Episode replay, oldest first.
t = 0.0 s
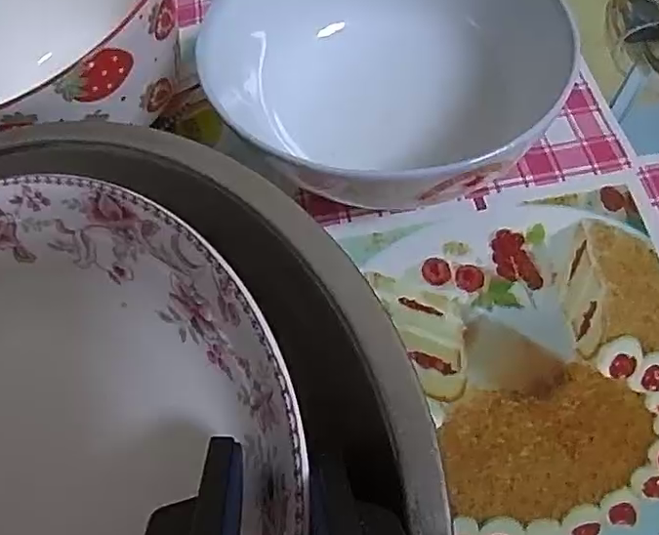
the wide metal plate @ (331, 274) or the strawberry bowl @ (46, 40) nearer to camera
The wide metal plate is closer.
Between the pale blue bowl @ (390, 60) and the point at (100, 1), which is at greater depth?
Looks like the point at (100, 1).
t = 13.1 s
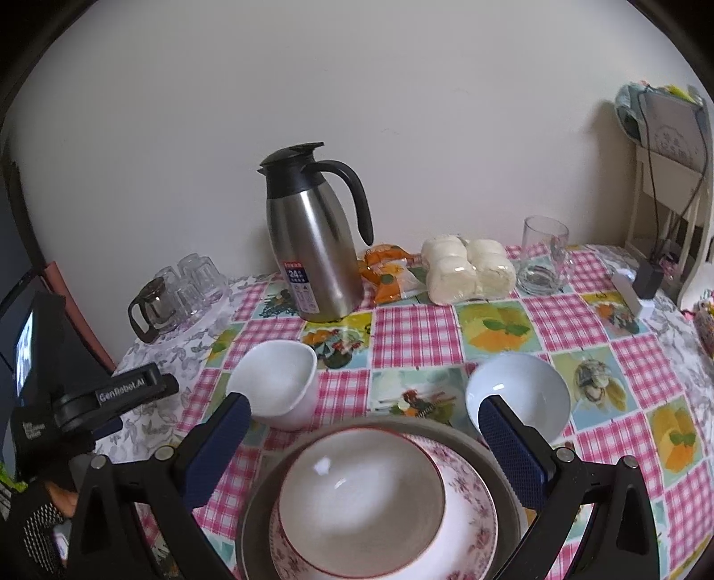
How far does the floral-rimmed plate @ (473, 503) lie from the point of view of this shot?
Approximately 6.8 inches.
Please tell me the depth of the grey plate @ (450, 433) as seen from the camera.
Looks like 8.4 inches.
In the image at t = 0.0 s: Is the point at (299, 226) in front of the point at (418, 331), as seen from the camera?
Yes.
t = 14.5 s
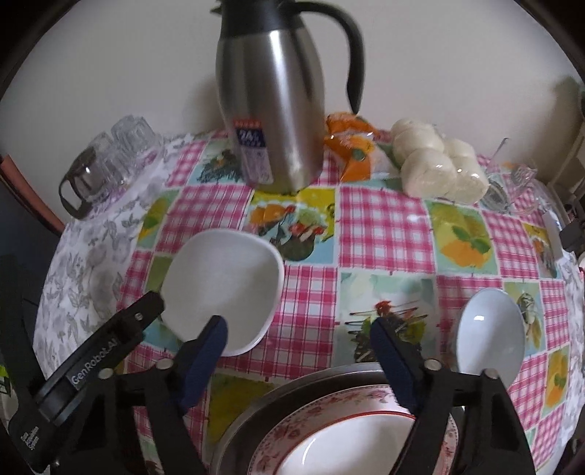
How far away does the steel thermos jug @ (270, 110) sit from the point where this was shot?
The depth is 7.6 inches.
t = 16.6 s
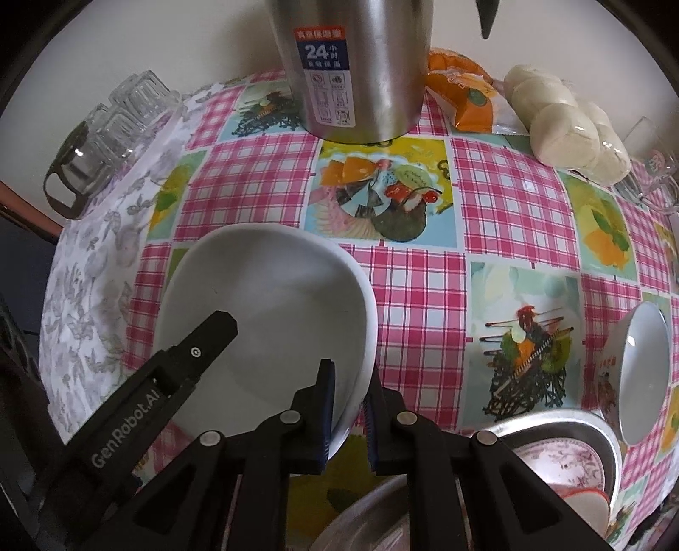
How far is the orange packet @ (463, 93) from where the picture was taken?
I'd say 6.5 inches.
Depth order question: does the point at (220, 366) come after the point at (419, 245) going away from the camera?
No.
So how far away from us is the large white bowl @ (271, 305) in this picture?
It's 5.9 inches away.
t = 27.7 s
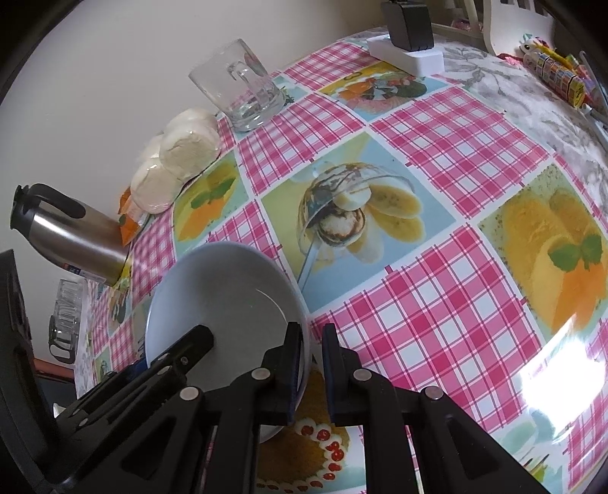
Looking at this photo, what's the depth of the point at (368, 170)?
That's 6.5 inches.
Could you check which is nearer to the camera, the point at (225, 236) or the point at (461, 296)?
The point at (461, 296) is nearer the lens.
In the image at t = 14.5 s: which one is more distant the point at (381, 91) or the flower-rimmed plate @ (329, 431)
The point at (381, 91) is deeper.
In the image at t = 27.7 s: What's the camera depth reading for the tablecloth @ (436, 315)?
Close to 4.6 inches.
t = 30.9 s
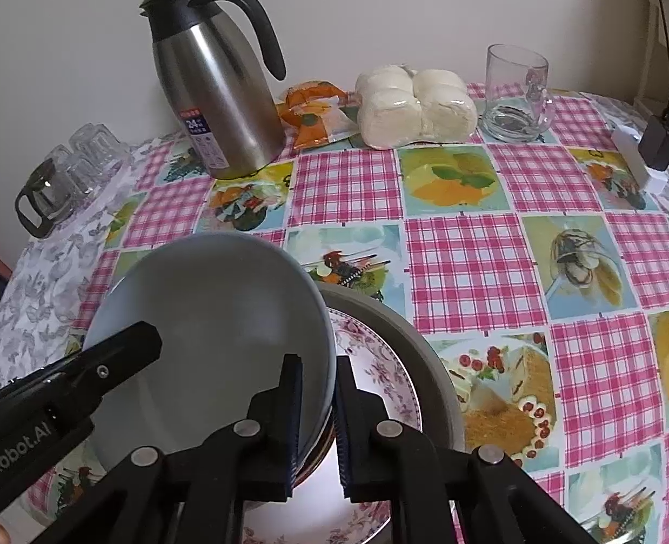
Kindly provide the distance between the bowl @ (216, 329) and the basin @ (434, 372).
It's about 5.0 inches.
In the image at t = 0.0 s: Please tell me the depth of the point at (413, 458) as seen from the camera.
I'd estimate 4.2 inches.
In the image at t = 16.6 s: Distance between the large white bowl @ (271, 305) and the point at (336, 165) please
Around 5.2 inches.
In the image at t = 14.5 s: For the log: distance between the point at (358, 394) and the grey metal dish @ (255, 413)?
My estimate is 3.1 inches.
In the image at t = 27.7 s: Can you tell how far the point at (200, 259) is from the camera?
Around 5.7 inches.
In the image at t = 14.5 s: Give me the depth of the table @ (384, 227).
About 10.4 inches from the camera.
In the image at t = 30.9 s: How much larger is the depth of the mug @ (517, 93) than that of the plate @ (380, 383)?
About 4.0 inches.
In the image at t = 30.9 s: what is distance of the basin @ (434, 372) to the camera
Approximately 7.4 inches.
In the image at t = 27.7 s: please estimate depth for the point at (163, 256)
It's 10.1 inches away.
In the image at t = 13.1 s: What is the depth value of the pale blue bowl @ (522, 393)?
Roughly 10.2 inches.
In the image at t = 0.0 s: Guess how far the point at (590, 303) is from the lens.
It's roughly 7.0 inches from the lens.
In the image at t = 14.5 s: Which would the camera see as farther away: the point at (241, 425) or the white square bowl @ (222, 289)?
the white square bowl @ (222, 289)
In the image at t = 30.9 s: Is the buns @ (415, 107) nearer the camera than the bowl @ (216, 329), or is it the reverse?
The bowl, it seems.
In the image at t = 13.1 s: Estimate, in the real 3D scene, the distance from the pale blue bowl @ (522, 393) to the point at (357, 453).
~7.6 inches
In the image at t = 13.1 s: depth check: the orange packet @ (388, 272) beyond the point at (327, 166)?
Yes.
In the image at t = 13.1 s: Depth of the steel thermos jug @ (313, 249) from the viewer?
Estimated at 15.0 inches.
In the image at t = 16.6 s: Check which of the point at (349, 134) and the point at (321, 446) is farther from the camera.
The farther one is the point at (349, 134).
